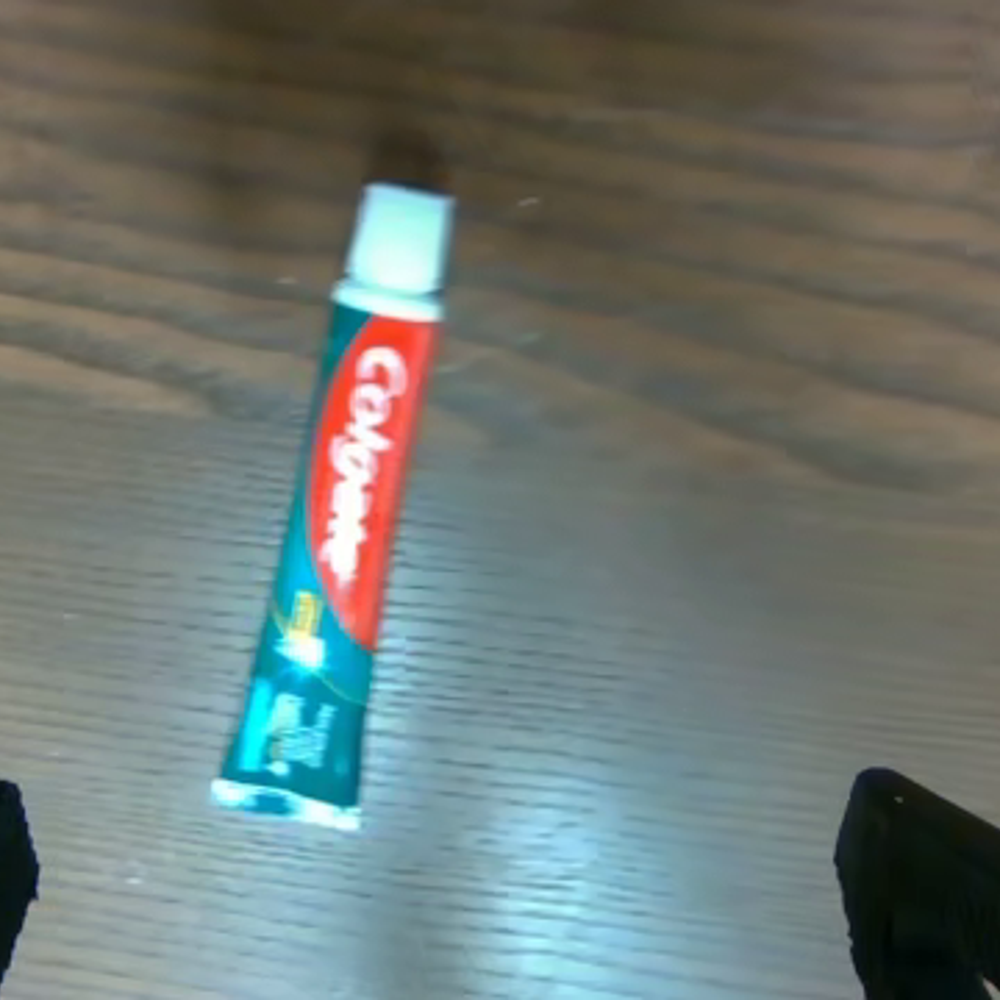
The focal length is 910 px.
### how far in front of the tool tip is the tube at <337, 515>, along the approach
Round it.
Roughly 4 in

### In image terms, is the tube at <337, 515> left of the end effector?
Yes

